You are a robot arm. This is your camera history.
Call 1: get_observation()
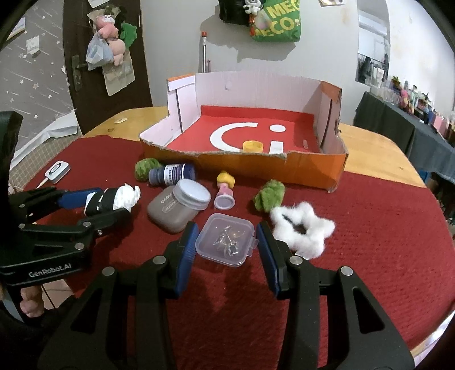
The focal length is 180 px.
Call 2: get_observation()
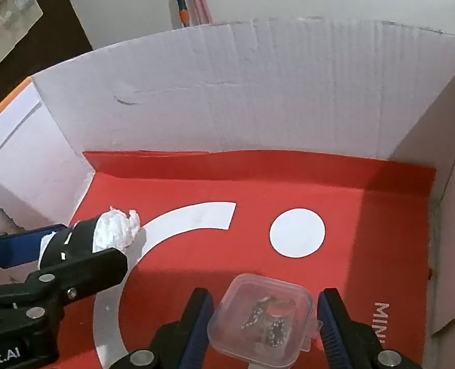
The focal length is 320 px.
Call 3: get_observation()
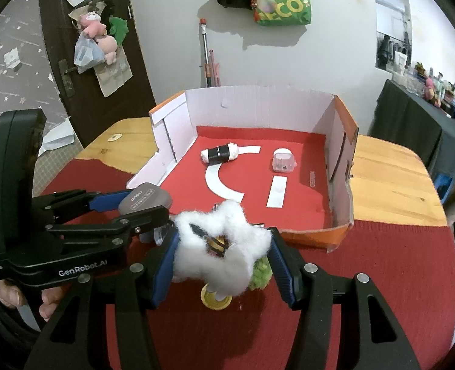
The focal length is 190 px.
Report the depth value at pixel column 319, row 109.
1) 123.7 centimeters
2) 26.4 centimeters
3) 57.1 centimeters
2
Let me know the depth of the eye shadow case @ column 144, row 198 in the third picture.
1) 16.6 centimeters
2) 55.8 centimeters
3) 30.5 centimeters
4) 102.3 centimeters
1
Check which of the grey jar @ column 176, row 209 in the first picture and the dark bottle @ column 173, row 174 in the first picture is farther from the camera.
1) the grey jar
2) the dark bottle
2
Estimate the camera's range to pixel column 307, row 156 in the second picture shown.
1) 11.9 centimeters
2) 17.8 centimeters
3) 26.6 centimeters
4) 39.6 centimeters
2
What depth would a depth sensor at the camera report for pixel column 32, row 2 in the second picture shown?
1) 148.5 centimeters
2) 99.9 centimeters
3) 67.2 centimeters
2
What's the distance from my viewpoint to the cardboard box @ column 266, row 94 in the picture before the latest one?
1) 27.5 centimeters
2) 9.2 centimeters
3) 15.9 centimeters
3
